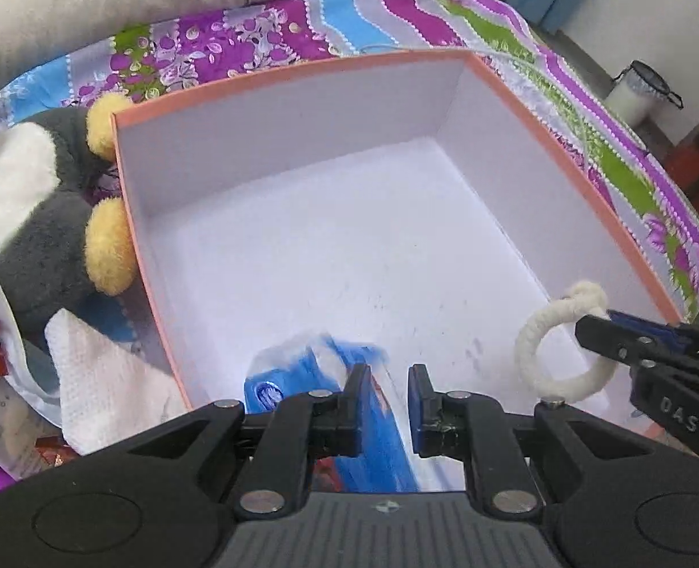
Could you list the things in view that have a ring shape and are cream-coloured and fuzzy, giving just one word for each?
loop
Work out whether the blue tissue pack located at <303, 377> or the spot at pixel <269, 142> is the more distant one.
the spot at pixel <269, 142>
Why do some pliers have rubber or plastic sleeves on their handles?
The sleeves make the handles more comfortable and less slippery to hold.
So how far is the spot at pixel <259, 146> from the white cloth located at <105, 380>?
about 21.3 cm
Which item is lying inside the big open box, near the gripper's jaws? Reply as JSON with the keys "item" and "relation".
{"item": "blue and white plastic package", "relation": "inside the box"}
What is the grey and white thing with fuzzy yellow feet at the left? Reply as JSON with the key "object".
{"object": "plush toy"}
